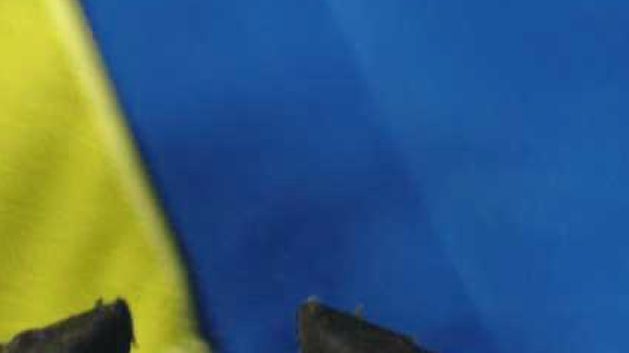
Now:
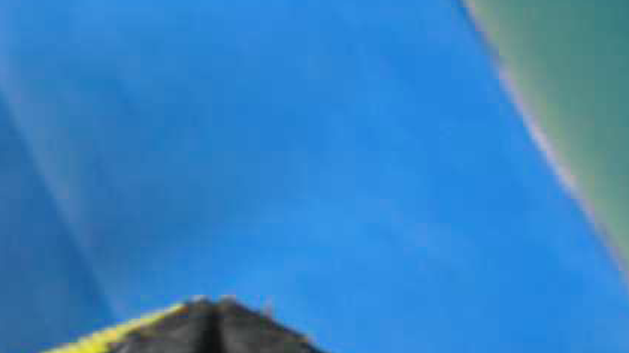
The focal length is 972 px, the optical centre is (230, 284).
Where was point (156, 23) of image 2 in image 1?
out of view
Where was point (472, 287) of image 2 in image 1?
out of view
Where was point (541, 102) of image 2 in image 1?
out of view
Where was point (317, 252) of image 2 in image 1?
out of view
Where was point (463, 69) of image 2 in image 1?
out of view
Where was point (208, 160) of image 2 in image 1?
out of view
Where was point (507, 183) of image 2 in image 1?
out of view
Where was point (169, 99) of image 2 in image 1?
out of view
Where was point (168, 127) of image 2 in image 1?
out of view
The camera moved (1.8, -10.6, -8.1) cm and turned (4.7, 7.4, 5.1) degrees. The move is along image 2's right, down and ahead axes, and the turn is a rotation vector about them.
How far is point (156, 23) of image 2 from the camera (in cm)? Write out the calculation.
In image 1: out of view, so can't triangulate
Estimated depth ≈ 35.8 cm
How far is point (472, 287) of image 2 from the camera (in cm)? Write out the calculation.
In image 1: out of view, so can't triangulate
Estimated depth ≈ 34.8 cm
